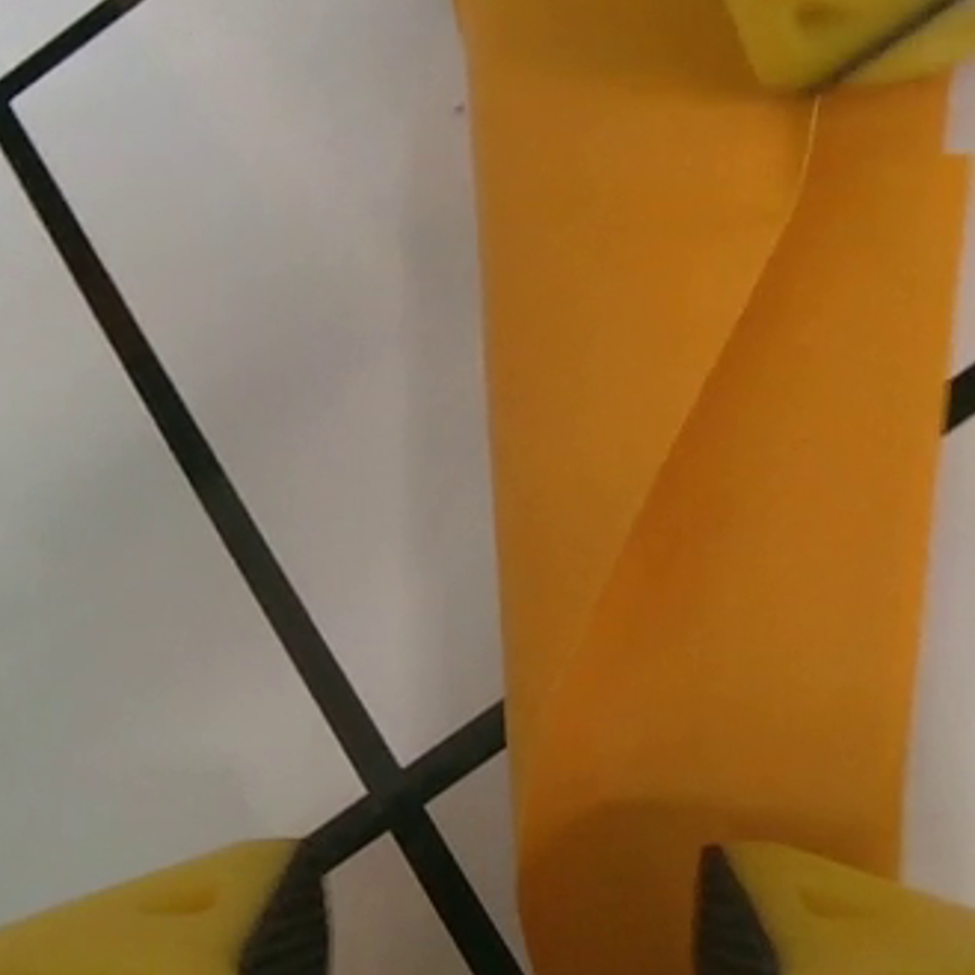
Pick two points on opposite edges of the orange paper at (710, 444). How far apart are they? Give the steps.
Real span ≈ 4.1 cm
Edges: (496, 468), (941, 419)
Apparent span = sqrt((941 - 496)^2 + (468 - 419)^2) = 448 px
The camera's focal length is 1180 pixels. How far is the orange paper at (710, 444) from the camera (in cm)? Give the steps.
Depth = focal length * real span / apparent span = 1180 * 4.1 / 448 = 10.8 cm
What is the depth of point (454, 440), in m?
0.119
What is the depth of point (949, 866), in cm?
9.8
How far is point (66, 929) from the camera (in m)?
0.076
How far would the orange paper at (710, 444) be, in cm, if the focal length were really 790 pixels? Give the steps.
Depth = focal length * real span / apparent span = 790 * 4.1 / 448 = 7.2 cm
